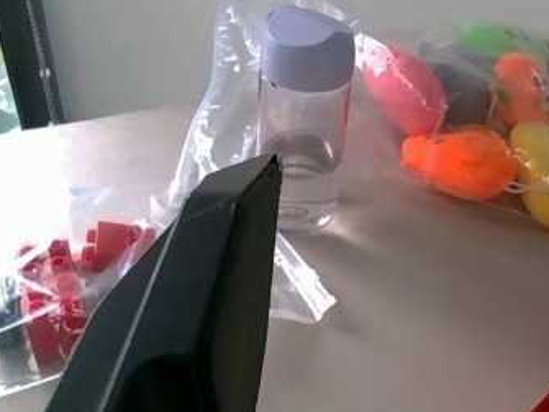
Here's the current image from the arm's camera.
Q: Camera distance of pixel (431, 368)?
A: Maybe 341 mm.
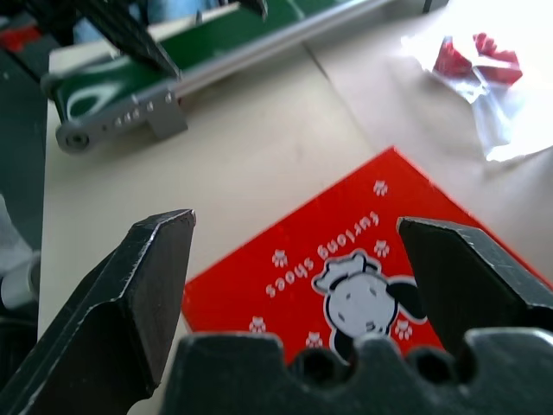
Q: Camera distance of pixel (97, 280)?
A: Maybe 61 mm.
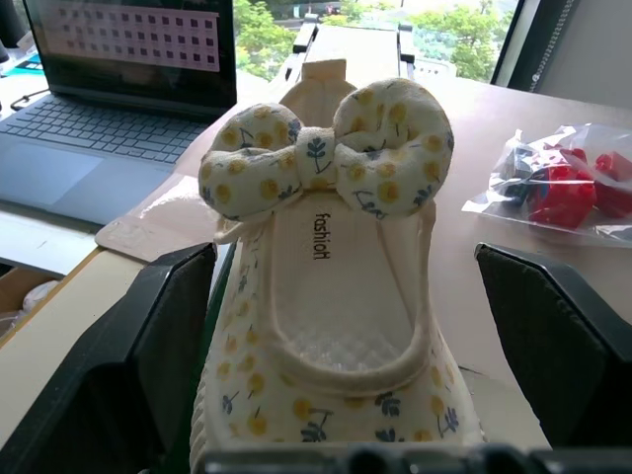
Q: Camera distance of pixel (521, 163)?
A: Maybe 306 mm.
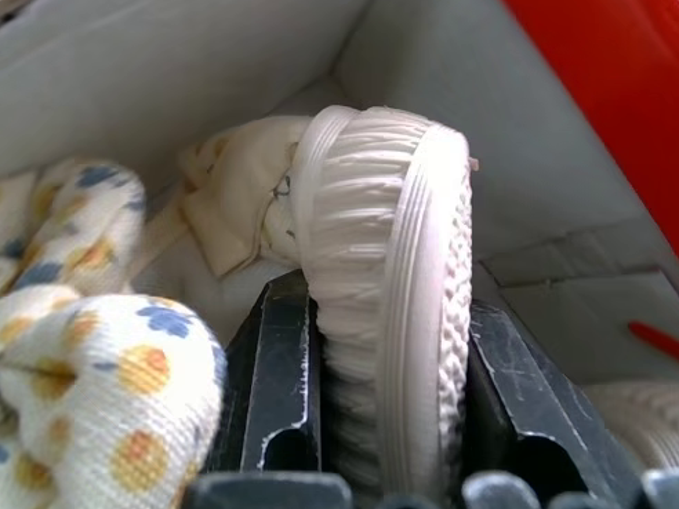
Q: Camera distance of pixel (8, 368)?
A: Maybe 60 mm.
